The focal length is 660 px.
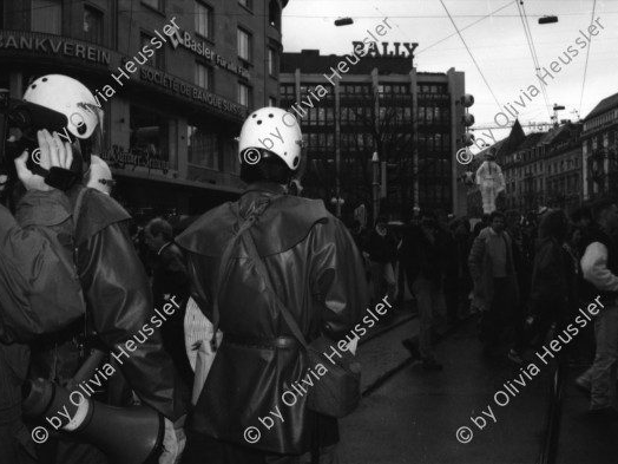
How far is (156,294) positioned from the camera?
604cm

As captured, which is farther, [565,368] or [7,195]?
[565,368]

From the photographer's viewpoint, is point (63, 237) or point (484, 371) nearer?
point (63, 237)

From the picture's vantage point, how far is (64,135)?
2.35m

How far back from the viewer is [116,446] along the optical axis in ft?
7.26

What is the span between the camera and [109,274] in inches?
91.3

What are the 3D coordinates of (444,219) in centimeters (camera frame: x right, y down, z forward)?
(240, -23, 1172)

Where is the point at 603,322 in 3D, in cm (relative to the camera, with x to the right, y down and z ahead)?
(257, 79, 575)

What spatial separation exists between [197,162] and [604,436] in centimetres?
2571

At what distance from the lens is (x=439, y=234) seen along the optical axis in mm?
9292

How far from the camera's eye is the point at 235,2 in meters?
31.3

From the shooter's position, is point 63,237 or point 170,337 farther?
point 170,337

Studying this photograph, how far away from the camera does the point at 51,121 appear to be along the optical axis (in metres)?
2.30

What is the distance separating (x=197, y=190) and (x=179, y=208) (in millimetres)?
1288

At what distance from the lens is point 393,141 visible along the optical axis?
33.4m

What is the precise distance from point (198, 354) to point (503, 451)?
9.24ft

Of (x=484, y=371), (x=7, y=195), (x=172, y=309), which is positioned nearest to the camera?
(x=7, y=195)

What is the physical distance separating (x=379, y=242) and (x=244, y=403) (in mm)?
10956

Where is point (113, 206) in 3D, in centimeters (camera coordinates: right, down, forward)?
(-72, -10, 246)

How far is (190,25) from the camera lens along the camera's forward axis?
27442 mm

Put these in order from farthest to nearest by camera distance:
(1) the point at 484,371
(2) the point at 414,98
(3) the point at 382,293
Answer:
(2) the point at 414,98 → (3) the point at 382,293 → (1) the point at 484,371

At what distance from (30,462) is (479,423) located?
168 inches

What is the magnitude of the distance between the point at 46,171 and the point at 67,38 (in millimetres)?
20423
